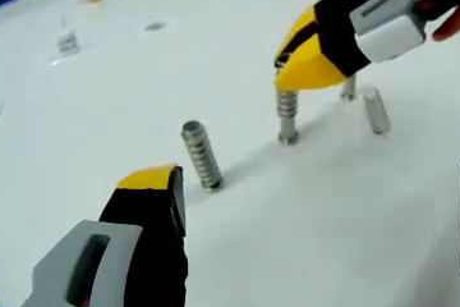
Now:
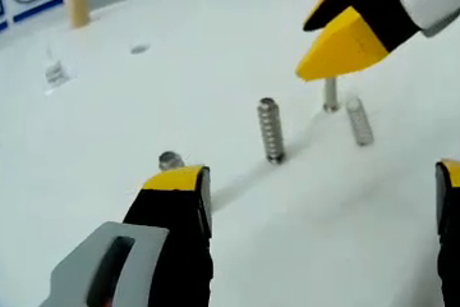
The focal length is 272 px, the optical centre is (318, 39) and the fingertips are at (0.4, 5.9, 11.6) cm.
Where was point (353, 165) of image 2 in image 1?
[367, 152]
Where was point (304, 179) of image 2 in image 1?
[317, 162]
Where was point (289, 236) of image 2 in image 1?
[299, 216]
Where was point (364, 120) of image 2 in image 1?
[381, 110]
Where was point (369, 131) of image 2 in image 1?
[385, 121]
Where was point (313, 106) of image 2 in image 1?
[329, 93]
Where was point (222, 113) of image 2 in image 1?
[237, 93]
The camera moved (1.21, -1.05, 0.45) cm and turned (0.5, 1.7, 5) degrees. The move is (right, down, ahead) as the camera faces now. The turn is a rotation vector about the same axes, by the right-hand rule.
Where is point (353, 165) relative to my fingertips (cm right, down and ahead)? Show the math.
Match in image 1: (367, 152)
Lens distortion: too large to triangulate
Estimated depth ≈ 19.6 cm
Right of the camera ≈ 2.8 cm
Down from the camera ≈ 9.9 cm
From the fingertips = (right, down, depth) - fingertips = (2.8, 9.9, 19.6) - (0.4, 5.9, 11.6) = (2.4, 4.0, 8.0) cm
Between the fingers? no
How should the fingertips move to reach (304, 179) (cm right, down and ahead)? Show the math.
Match in image 1: (317, 162)
Lens distortion: too large to triangulate
Estimated depth ≈ 18.5 cm
Right of the camera ≈ -1.0 cm
Down from the camera ≈ 10.5 cm
From the fingertips = (right, down, depth) - fingertips = (-1.0, 10.5, 18.5) - (0.4, 5.9, 11.6) = (-1.4, 4.6, 6.9) cm
Between the fingers? no
